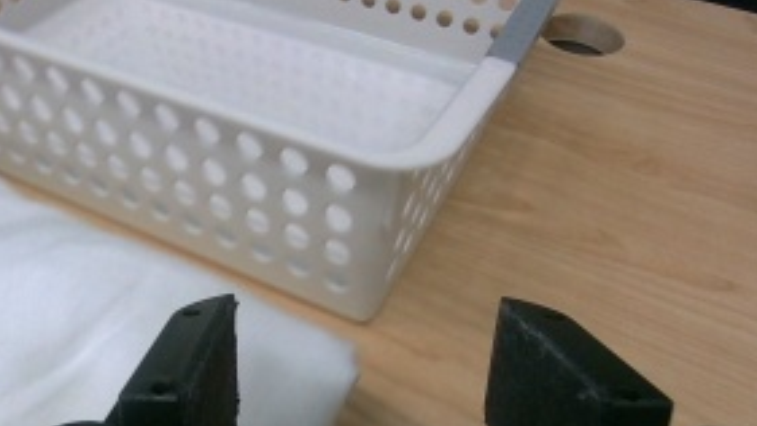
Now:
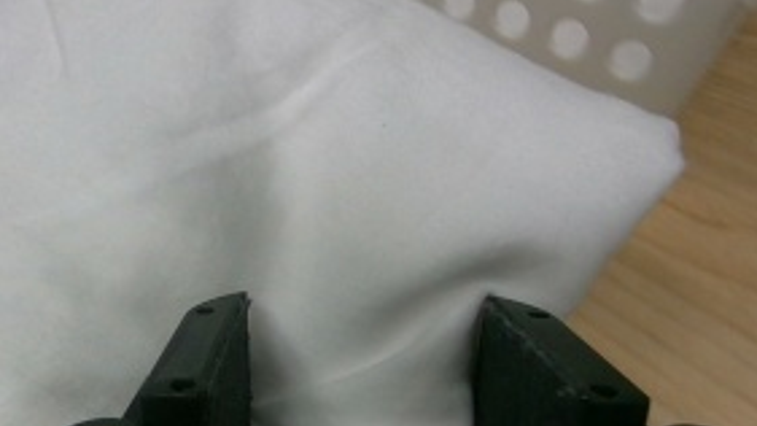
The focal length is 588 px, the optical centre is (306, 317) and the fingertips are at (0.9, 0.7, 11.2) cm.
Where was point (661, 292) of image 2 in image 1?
[388, 414]
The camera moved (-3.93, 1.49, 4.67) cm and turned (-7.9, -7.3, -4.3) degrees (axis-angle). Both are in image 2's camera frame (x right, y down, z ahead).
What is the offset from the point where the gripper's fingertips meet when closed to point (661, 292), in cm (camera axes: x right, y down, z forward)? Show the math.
Same point in image 1: (388, 414)
Lens distortion: small
Without the rotation = (388, 414) rotated by (7.9, 7.3, 4.3) degrees = (460, 342)
Parallax in x = 460 - 661 = -201 px
Pixels from centre = 460 - 306 = 154 px
Depth = (focal length * move right - pixels from centre * move ahead) / parallax = (588 * (-3.93) - 154 * 4.67) / (-201) = (-2310.84 - 719.18) / (-201) = -3030.02 / (-201) = 15.1 cm
Right of the camera = (x - centre x) * depth / focal length = (661 - 306) * 15.1 / 588 = 9.1 cm
Down from the camera = (y - centre y) * depth / focal length = (292 - 317) * 15.1 / 588 = -0.6 cm
Offset = (right, down, depth) - fingertips = (9.1, -0.6, 15.1) - (0.9, 0.7, 11.2) = (8.2, -1.3, 3.9) cm
Between the fingers? no
